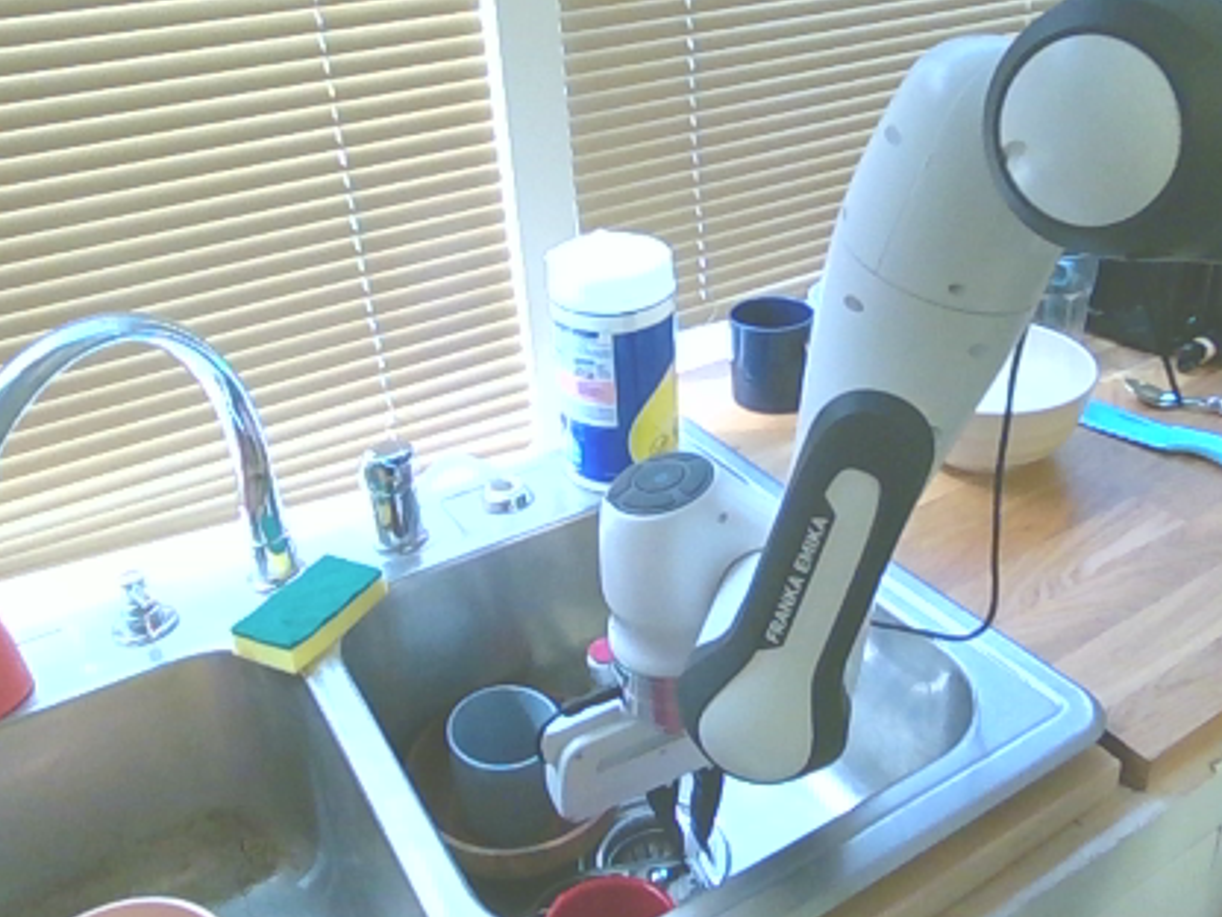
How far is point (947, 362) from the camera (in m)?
0.55
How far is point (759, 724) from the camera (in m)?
0.61
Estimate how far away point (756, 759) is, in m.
0.61
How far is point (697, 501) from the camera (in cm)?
69.9
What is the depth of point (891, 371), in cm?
54.7
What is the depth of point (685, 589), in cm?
71.3
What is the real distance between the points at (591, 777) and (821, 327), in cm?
39.4
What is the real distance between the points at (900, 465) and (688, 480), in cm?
19.0
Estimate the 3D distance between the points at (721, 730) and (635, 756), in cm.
20.4
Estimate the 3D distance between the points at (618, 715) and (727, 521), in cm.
18.1
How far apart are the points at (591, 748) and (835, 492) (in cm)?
32.3
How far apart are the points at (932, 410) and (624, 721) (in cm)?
35.6
